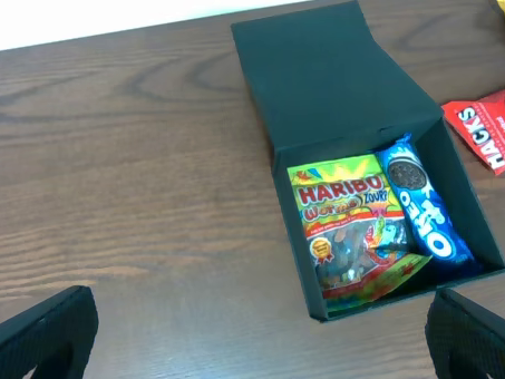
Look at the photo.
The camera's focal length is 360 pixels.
- fingertips to the box near (339,100) under 81 centimeters? True or false?
- true
- fingertips to the Oreo packet near (440,243) under 50 centimeters? True or false?
- true
